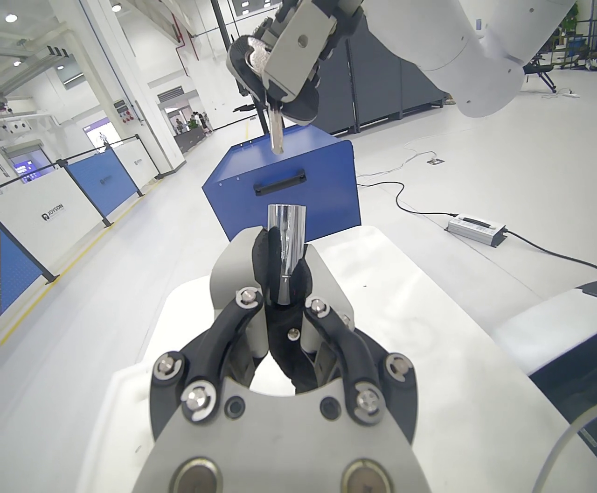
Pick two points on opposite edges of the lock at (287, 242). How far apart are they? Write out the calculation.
Actual span ≈ 5.1 cm
Opposite edges: (287, 204), (287, 304)
Apparent span = 304 - 204 = 100 px
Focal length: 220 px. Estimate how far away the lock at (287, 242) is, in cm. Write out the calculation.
Depth = focal length · actual span / apparent span = 220 · 5.1 / 100 = 11.2 cm
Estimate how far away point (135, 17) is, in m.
4.707
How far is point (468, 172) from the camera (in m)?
1.860
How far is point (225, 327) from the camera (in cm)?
7.8
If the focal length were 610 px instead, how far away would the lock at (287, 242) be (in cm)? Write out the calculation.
Depth = focal length · actual span / apparent span = 610 · 5.1 / 100 = 31.1 cm
